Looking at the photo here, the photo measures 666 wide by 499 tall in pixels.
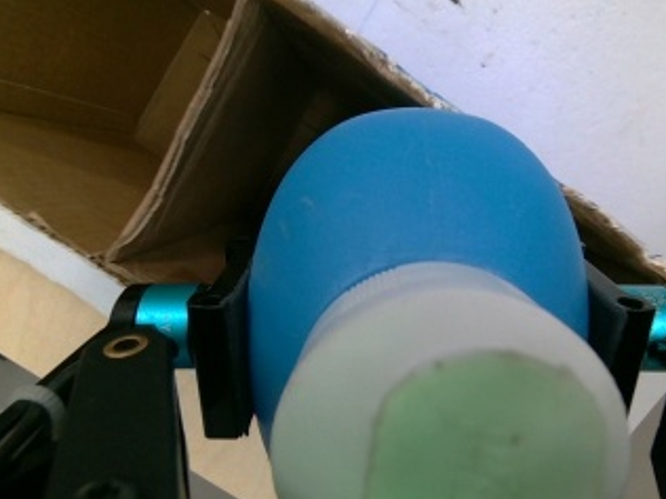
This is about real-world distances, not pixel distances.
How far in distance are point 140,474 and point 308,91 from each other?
230 mm

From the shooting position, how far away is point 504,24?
0.269 metres

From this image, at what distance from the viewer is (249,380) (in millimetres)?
89

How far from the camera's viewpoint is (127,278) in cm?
14.4

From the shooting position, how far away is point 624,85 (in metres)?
0.265

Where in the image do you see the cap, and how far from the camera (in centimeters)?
(449, 409), 5.2 centimeters

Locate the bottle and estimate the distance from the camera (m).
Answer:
[418,251], 0.074 m

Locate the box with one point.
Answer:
[173, 135]

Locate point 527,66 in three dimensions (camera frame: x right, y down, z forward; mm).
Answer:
(119, -112, 271)

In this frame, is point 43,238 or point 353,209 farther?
point 43,238

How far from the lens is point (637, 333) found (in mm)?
77

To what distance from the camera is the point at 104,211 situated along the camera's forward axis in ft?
0.597

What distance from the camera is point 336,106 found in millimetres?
276

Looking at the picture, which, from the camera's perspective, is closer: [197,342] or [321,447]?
[321,447]

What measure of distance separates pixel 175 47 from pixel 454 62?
0.570 feet

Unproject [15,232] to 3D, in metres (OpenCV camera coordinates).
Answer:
(-0.224, -0.012, 0.335)

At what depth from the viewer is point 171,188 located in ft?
0.487

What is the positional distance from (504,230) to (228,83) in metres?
0.105

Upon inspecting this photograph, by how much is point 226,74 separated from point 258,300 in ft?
0.282
